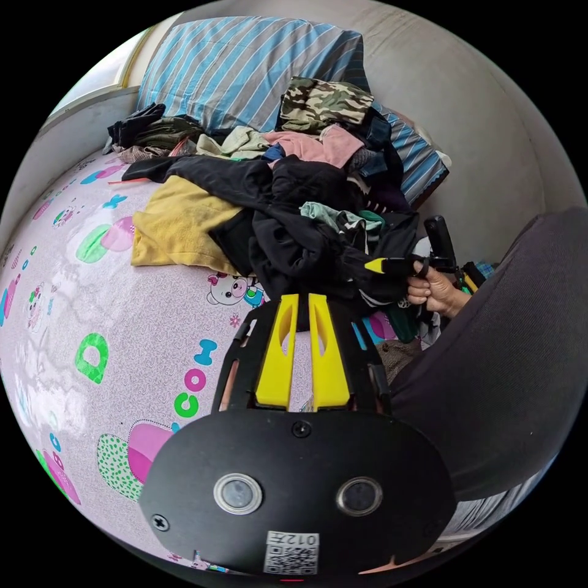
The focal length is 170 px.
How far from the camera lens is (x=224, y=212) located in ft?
1.44

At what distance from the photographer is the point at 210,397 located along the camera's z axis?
269 mm

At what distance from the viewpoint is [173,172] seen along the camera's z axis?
1.399 ft

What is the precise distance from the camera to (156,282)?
1.066ft

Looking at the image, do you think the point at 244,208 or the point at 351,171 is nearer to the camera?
the point at 244,208

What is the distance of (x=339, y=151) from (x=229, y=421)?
0.91 m

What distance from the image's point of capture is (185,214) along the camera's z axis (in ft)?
1.12

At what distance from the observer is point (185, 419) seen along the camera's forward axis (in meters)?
0.23

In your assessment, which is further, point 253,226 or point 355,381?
point 253,226

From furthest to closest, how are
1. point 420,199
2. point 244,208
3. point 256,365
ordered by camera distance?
point 420,199 → point 244,208 → point 256,365

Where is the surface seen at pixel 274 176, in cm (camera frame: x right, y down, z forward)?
(-6.8, -38.9, 46.4)

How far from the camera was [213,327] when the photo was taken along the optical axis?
339 mm

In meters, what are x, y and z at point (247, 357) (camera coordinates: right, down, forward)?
(-0.023, 0.028, 0.077)

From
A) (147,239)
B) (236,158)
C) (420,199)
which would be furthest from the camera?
(420,199)

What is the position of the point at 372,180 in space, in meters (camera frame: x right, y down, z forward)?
(0.387, -0.597, 0.700)

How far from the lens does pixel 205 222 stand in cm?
36.9

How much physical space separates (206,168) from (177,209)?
0.831 ft

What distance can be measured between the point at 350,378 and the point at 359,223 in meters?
0.52

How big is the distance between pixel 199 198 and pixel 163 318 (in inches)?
13.94

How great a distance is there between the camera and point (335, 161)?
0.59 meters

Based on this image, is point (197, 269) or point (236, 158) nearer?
point (197, 269)

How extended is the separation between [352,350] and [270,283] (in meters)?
0.33

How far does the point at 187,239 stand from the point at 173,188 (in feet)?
0.89
